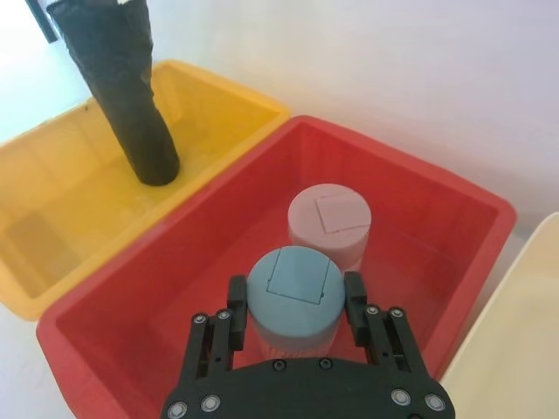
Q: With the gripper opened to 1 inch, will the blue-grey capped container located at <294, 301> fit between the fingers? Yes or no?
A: No.
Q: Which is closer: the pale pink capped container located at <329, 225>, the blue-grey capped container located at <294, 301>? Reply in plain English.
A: That would be the blue-grey capped container.
